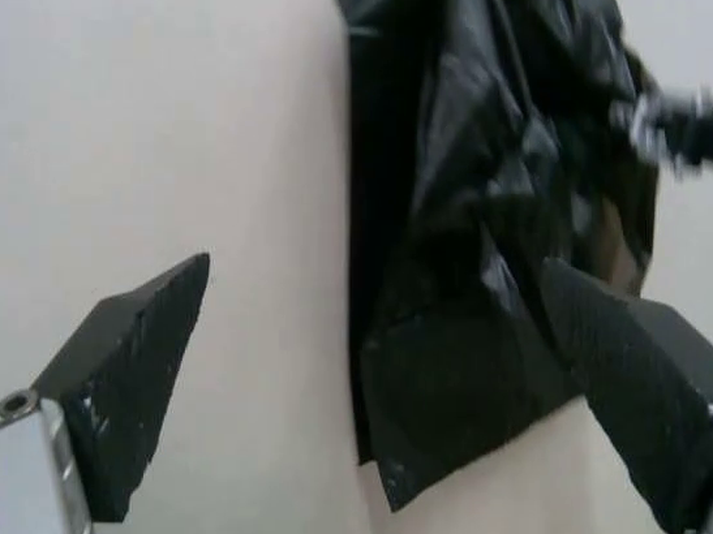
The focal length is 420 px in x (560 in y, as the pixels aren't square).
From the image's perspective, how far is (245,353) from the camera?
18.10 inches

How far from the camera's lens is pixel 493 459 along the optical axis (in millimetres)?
574

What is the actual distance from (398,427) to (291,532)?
0.609 ft

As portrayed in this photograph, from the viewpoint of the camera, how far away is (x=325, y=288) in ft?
1.55

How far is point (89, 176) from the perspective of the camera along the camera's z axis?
39.3 centimetres

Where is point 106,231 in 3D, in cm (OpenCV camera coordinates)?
(-24.7, -2.6, 40.4)

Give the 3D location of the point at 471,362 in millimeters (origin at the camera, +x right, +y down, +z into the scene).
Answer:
(119, 75, 440)

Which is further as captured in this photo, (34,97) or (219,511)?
(219,511)

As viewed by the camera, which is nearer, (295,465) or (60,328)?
(60,328)

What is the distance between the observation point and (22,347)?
0.40m

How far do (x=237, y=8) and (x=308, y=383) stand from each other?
1.009 ft

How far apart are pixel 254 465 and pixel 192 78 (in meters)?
0.32

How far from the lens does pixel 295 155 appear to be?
1.454 feet

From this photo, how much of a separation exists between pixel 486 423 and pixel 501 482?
169 millimetres

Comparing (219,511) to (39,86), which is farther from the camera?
(219,511)

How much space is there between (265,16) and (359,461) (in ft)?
1.27

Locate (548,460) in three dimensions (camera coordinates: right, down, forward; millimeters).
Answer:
(271, 205, 603)

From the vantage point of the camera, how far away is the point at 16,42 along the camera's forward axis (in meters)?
0.36

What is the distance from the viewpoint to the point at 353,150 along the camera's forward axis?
0.40 m

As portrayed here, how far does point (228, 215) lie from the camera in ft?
1.42

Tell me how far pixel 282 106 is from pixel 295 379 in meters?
0.23
